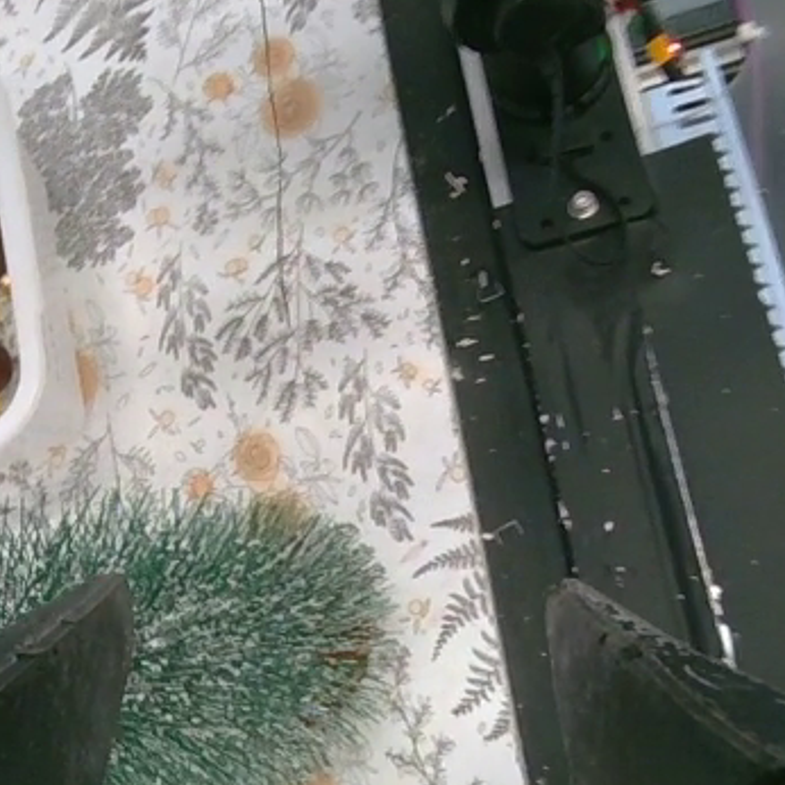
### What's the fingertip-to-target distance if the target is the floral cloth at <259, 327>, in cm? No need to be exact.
Something like 39 centimeters.

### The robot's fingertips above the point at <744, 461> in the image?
No.

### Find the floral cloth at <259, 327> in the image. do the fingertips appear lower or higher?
The fingertips are lower in the image.

